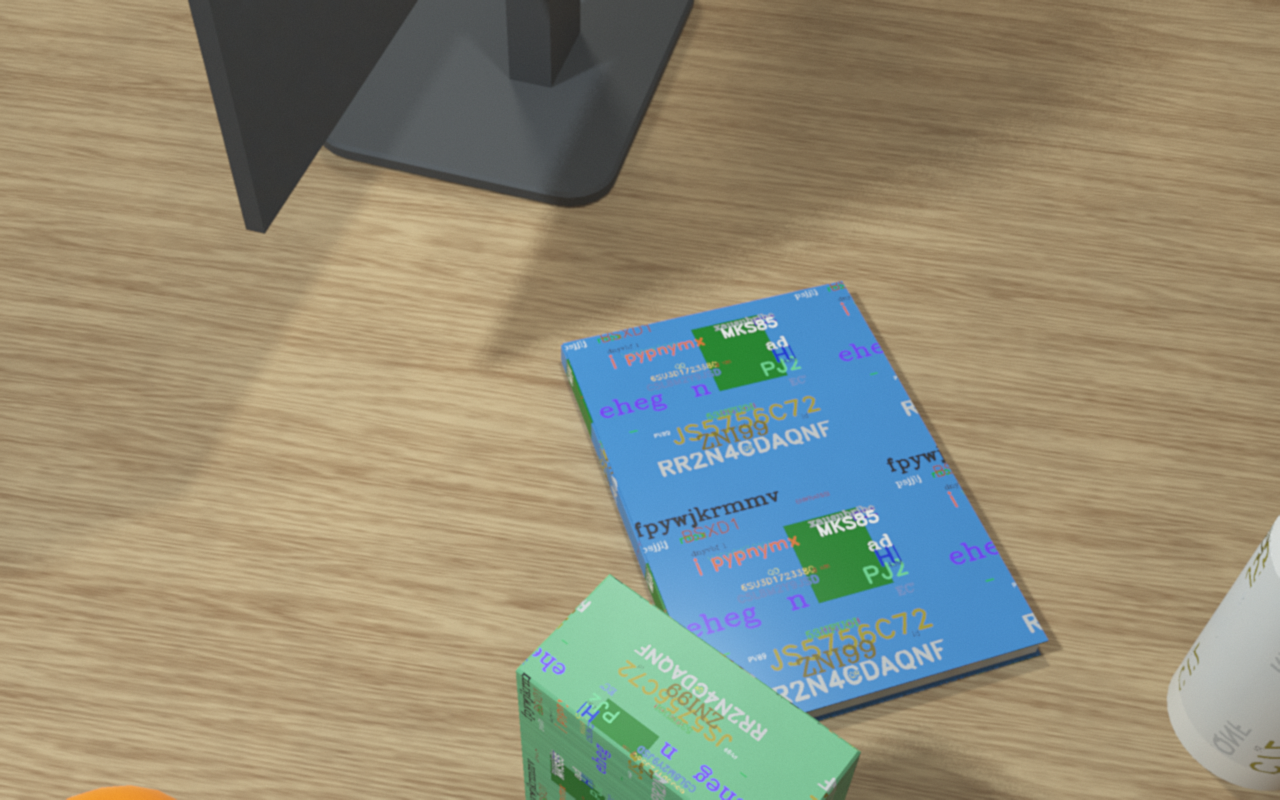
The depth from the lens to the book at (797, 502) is 62 centimetres.
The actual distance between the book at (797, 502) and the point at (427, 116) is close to 32 centimetres.
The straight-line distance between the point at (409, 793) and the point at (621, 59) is 45 centimetres.
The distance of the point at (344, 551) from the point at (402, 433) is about 7 centimetres.
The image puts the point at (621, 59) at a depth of 82 centimetres.
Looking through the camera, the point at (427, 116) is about 78 centimetres away.
